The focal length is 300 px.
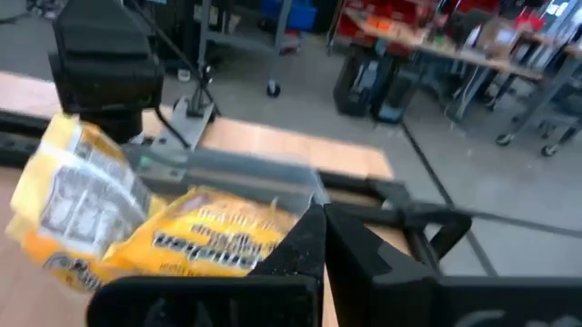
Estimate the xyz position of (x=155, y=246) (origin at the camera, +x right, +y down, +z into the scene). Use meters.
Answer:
(-0.084, 0.050, 0.180)

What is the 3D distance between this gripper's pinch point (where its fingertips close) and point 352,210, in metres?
0.26

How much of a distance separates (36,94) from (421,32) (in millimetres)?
3016

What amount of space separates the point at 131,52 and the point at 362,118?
8.337 ft

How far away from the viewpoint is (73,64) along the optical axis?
23.1 cm

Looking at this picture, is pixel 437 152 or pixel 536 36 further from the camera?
pixel 536 36

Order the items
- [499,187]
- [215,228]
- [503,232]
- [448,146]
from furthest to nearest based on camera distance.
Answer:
[448,146] → [499,187] → [503,232] → [215,228]

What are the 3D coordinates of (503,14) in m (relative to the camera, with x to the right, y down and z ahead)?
(2.488, -1.778, 3.413)

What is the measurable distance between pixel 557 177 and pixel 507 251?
158.3cm

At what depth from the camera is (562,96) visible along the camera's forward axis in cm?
323.5

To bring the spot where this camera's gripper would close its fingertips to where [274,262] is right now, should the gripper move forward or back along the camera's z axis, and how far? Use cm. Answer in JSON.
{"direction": "back", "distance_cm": 4.6}

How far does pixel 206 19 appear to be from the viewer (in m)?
2.21

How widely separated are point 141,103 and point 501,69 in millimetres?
3216

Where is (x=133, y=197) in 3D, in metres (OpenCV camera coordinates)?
(-0.121, 0.024, 0.223)

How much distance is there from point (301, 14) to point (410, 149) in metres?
1.86

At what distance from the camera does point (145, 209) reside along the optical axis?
0.24 metres

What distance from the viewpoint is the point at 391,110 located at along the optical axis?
267.3 centimetres

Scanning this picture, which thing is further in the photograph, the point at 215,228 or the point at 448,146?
the point at 448,146

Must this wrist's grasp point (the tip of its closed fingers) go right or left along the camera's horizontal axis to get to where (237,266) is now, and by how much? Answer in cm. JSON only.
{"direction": "left", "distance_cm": 4.3}

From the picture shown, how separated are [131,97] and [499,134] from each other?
381.3cm

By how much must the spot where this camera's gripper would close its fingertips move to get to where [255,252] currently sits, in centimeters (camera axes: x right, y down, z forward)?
(-3.5, 3.9, 8.4)

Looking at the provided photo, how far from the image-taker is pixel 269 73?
2939 mm

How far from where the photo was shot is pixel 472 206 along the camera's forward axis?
6.543 ft

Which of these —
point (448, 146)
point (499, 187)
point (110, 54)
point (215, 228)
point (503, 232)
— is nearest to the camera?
point (215, 228)

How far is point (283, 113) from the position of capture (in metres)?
2.33

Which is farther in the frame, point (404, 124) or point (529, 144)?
point (529, 144)

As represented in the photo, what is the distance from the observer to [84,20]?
236 mm
